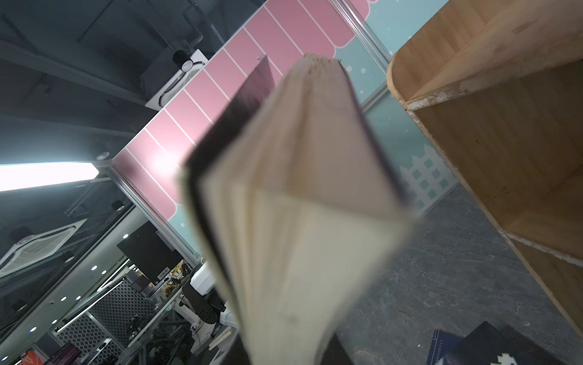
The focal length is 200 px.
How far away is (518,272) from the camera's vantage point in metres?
0.41

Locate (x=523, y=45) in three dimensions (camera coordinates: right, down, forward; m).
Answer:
(0.165, -0.084, 0.141)

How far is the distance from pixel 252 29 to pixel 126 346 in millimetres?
3936

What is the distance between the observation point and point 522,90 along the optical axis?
256 mm

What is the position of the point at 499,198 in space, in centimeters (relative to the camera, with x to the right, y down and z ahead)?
(28.7, 3.0, 27.2)

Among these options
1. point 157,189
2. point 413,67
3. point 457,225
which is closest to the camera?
point 413,67

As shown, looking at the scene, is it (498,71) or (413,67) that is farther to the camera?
(413,67)

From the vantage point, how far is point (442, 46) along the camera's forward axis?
0.25 meters

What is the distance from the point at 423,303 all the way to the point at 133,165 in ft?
3.42

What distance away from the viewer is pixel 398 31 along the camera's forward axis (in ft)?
2.10

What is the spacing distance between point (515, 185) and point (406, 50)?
22.3cm

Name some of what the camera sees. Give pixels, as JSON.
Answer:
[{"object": "held book", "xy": [299, 205]}]

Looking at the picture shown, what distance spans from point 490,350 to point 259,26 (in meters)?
1.00

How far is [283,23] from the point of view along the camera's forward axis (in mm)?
760

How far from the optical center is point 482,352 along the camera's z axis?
34.1 cm

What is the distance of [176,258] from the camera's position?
0.93 m

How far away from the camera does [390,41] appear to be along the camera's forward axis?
2.275 feet

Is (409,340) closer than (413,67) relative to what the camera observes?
Yes
